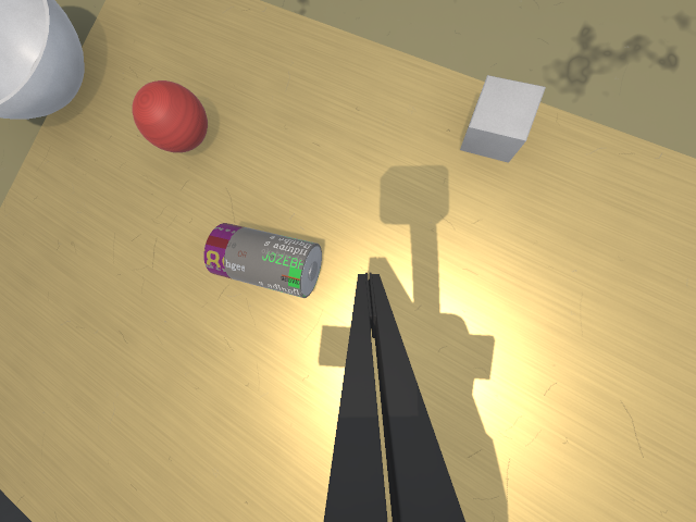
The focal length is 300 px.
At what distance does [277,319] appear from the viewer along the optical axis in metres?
0.197

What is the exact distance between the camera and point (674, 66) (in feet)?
0.541

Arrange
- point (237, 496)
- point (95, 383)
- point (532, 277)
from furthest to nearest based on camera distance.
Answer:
1. point (95, 383)
2. point (237, 496)
3. point (532, 277)

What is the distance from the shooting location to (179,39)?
0.230 metres

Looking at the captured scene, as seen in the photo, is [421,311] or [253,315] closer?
[421,311]

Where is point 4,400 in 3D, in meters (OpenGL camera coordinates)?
(-0.266, -0.108, -0.235)

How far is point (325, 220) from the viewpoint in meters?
0.196

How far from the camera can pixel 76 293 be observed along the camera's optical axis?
0.230 metres

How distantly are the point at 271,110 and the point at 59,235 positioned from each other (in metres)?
0.194

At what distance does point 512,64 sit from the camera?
182mm

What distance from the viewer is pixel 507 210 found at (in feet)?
0.575

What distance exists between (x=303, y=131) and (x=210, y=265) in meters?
0.107

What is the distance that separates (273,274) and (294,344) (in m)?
0.054

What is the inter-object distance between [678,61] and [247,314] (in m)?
0.287

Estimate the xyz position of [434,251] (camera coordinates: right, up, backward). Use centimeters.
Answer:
(5.2, 0.6, -18.1)

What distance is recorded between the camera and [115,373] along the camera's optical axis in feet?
0.715

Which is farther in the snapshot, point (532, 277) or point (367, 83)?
point (367, 83)
